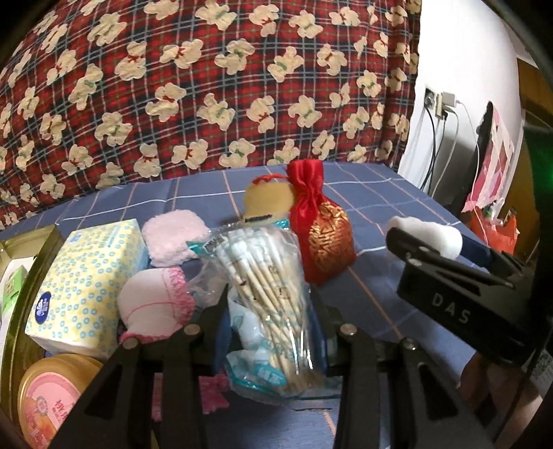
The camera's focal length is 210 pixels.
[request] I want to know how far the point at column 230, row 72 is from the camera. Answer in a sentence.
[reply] Seen from the camera, the point at column 230, row 72 lies at a depth of 29.2 cm.
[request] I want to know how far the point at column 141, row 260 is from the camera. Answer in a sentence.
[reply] Seen from the camera, the point at column 141, row 260 lies at a depth of 17.3 cm.
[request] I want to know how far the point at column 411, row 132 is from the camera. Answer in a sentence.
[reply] Seen from the camera, the point at column 411, row 132 lies at a depth of 51.0 cm.
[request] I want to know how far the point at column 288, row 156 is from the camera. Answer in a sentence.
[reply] Seen from the camera, the point at column 288, row 156 lies at a depth of 44.8 cm.
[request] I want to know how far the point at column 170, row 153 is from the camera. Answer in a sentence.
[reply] Seen from the camera, the point at column 170, row 153 lies at a depth of 35.4 cm.
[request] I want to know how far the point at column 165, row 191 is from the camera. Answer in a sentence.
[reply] Seen from the camera, the point at column 165, row 191 lies at a depth of 32.7 cm.
